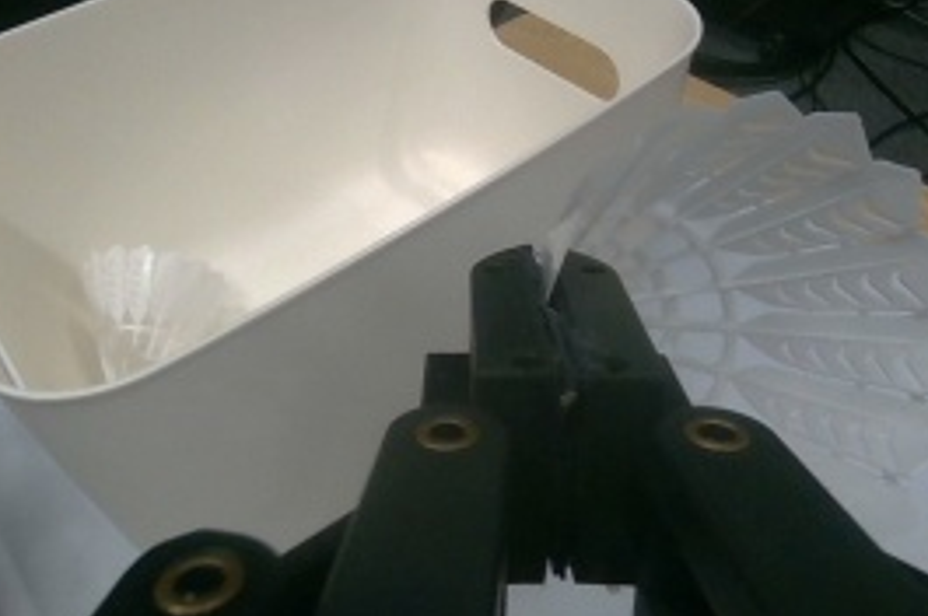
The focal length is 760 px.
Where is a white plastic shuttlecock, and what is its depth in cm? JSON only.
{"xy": [159, 299], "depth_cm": 32.0}
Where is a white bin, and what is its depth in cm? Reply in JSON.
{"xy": [274, 117], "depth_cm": 37.6}
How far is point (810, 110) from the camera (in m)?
1.51
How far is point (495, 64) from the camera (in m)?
0.38
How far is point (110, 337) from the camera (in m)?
0.35
